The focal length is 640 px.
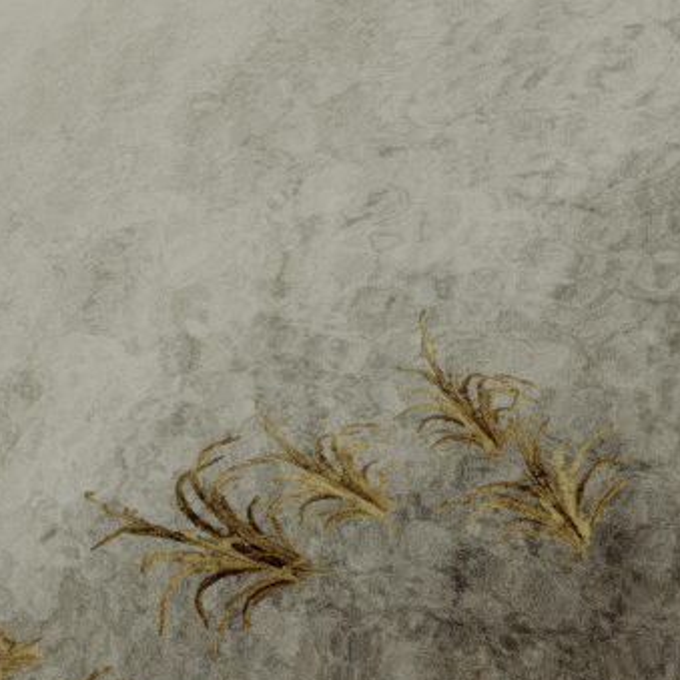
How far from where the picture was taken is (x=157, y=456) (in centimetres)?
501

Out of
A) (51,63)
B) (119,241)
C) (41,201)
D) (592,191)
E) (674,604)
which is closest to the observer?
(674,604)

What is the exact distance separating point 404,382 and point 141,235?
3.47 meters

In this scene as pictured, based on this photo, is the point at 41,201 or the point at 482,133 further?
the point at 41,201

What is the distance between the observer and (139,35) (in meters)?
8.43

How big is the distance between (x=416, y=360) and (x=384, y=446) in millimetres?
619

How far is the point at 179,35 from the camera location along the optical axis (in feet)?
25.9

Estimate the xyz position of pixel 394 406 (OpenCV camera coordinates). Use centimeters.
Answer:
(33, 43, 433)

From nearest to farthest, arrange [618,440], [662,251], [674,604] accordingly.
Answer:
[674,604]
[618,440]
[662,251]

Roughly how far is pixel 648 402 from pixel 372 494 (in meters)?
1.55

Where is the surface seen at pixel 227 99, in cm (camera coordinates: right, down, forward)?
(-124, -261, 677)

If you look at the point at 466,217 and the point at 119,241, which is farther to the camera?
the point at 119,241

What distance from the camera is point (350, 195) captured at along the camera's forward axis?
5353 millimetres

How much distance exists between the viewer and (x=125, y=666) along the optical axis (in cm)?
428

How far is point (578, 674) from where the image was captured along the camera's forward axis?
3.26 meters

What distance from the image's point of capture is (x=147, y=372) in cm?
549

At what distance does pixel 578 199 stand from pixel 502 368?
4.13 feet

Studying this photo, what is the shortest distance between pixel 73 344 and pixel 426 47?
4.32 meters

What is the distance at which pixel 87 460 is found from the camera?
5333mm

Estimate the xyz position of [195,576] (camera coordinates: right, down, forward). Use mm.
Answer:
(-1012, 1627, 4374)

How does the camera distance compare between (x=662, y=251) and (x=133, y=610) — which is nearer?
(x=662, y=251)

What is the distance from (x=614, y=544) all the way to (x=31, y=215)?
23.6 ft

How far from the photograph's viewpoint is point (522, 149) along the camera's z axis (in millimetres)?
4801
